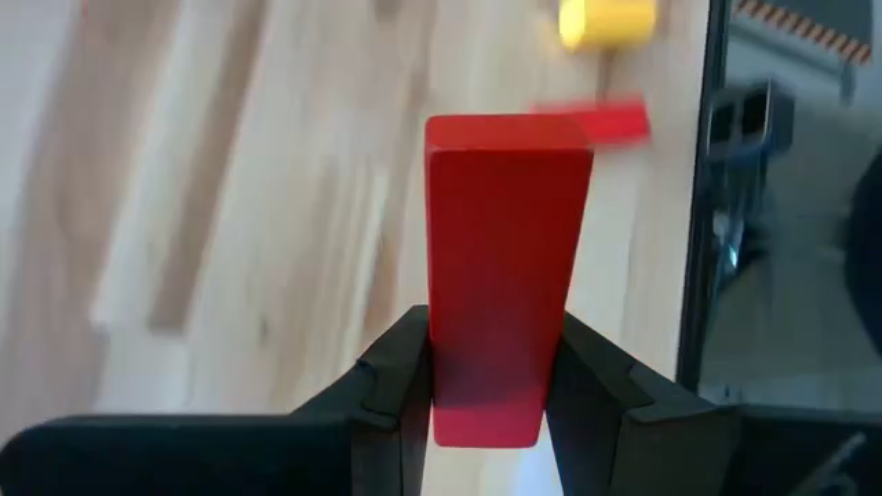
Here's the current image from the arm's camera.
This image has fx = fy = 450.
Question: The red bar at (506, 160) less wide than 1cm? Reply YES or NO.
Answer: NO

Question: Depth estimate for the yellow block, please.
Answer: 29.5cm

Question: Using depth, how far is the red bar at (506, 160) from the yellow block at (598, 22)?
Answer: 28.4cm

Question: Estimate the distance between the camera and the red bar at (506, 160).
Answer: 6.5cm

